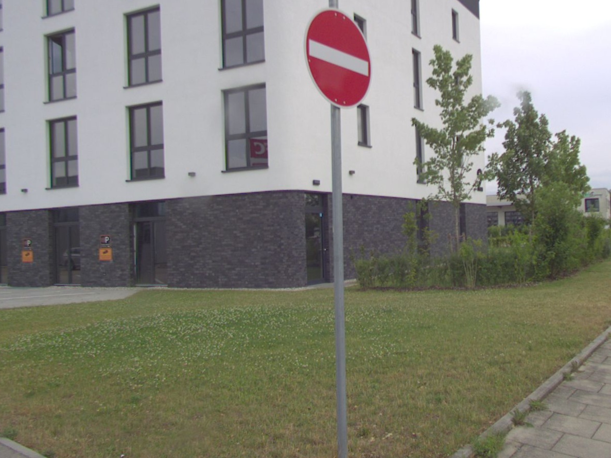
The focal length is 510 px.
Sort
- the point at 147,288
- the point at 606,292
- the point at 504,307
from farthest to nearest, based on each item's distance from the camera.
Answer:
the point at 147,288
the point at 606,292
the point at 504,307

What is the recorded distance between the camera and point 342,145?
17.5 m

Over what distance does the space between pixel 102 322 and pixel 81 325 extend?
0.41 metres

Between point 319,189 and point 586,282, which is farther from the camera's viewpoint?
point 319,189

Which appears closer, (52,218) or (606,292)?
(606,292)

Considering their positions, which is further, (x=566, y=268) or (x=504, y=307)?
(x=566, y=268)

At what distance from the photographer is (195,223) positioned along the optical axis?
1716 centimetres

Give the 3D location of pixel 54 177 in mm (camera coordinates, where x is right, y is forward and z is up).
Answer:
(-9510, 21073, 1947)

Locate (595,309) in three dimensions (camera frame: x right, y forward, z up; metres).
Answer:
(4.85, 8.09, -1.31)

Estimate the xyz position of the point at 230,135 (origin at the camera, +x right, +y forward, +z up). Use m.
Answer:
(-2.34, 16.87, 2.93)

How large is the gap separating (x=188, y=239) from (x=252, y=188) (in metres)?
2.95

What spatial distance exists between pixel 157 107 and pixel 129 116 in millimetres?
1178

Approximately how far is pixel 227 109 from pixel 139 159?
4.13m

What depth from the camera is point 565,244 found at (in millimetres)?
13333

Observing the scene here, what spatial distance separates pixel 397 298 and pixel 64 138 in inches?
594

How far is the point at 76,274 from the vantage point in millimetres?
20566

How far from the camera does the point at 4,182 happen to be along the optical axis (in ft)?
72.3

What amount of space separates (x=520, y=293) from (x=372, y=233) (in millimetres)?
8206

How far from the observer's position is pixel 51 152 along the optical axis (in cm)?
2087

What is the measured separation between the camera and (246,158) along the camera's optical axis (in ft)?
53.5

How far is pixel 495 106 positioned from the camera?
45.2 ft

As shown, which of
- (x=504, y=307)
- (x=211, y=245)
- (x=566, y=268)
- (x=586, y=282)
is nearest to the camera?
(x=504, y=307)

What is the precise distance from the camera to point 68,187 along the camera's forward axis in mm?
20332
